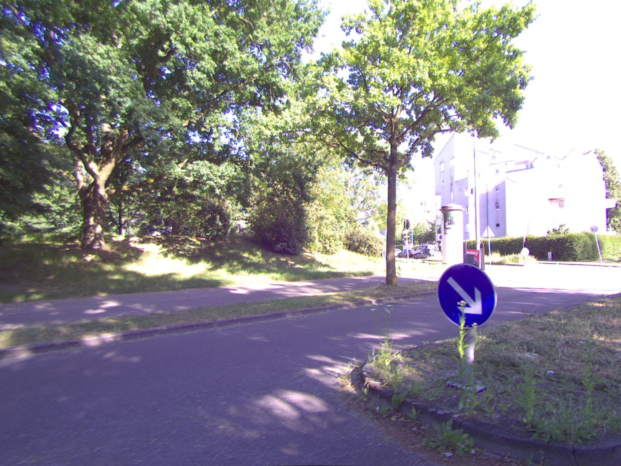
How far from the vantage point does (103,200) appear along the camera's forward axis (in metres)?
19.3

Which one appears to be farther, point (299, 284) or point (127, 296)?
point (299, 284)

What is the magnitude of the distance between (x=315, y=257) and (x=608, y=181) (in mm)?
78376

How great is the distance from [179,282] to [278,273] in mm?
4640

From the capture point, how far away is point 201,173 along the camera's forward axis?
14.3 metres

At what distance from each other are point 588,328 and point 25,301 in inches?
529

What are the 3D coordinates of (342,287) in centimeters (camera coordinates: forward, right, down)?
(1407, 119, 195)

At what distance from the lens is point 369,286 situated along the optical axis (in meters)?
13.5

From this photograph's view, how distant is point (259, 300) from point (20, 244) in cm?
1467

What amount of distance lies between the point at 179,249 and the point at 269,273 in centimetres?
608

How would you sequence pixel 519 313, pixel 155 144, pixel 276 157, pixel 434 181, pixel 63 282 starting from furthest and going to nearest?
pixel 434 181 → pixel 276 157 → pixel 63 282 → pixel 155 144 → pixel 519 313

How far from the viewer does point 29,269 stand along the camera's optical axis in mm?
15093

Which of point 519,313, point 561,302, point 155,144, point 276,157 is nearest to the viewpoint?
point 519,313

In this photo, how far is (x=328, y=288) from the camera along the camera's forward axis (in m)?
13.9

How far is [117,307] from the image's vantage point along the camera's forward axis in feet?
33.5

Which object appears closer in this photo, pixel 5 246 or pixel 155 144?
pixel 155 144

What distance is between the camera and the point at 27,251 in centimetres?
1713

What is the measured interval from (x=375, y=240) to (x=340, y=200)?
482 cm

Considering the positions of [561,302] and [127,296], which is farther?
[127,296]

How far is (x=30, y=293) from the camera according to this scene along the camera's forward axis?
465 inches

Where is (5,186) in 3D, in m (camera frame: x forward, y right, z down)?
(10.18, -8.03, -1.16)

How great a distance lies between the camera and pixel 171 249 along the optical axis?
803 inches

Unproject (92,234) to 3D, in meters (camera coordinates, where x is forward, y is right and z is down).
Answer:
(18.98, -10.71, 0.09)
